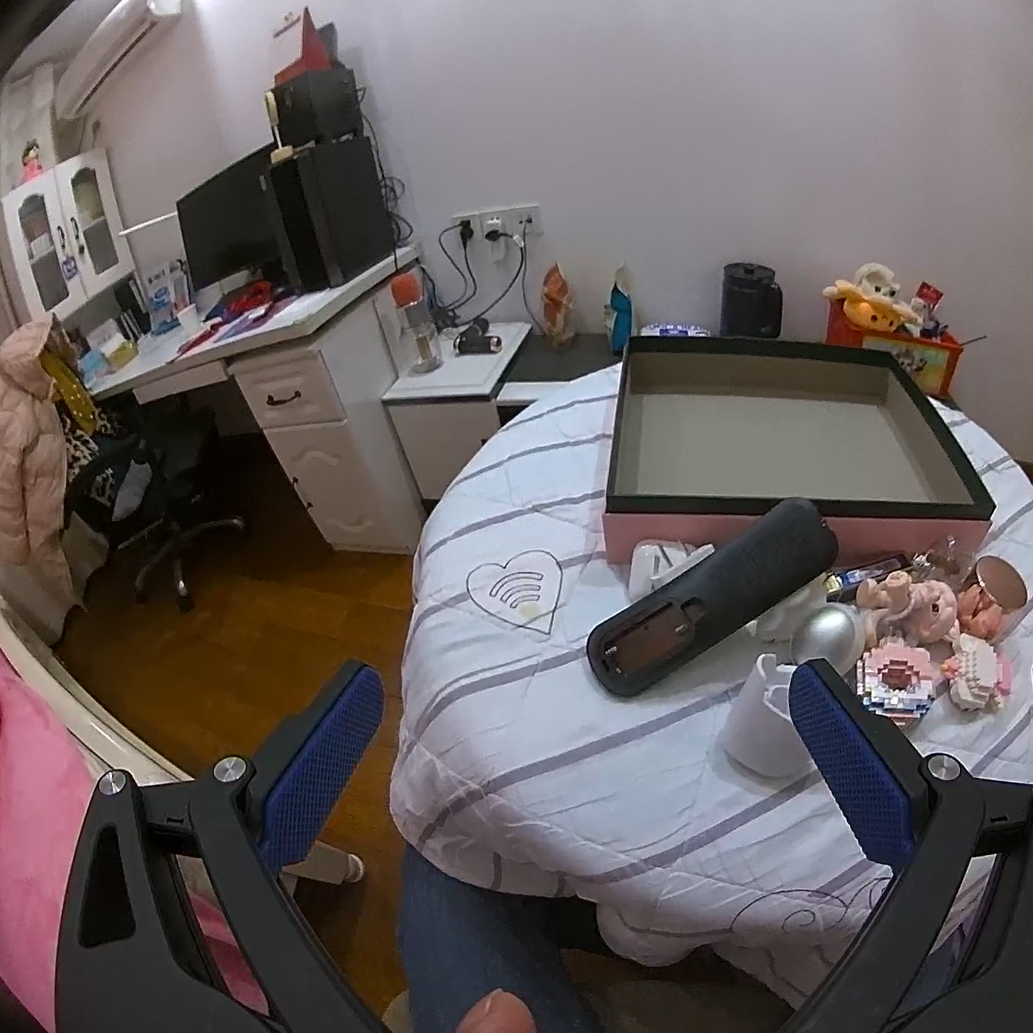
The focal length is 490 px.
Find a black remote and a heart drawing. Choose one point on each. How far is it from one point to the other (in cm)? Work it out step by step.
Black remote: at (785, 550), depth ~ 23.9 cm
Heart drawing: at (520, 593), depth ~ 31.3 cm
Offset in the image plane ~ 14.9 cm
Depth offset = 31.3 - 23.9 = 7.4 cm
Straight-line distance = sqrt(offset in the image plane**2 + depth offset**2) = sqrt(14.9**2 + 7.4**2) = 16.6 cm
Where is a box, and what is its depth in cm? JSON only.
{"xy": [728, 428], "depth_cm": 41.9}
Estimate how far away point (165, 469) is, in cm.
113.2
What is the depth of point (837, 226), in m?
0.954
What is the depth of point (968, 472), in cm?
28.4
